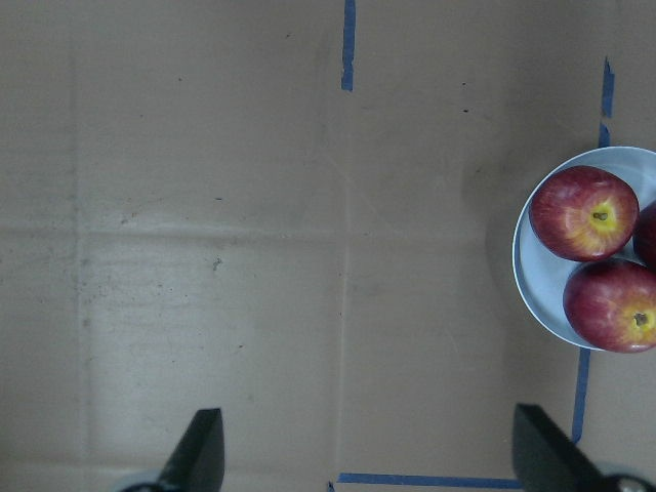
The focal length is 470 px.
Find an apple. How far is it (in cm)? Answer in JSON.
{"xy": [584, 210], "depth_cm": 36.5}
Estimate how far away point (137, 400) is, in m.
0.456
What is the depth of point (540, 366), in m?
0.450
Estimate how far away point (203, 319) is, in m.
0.448
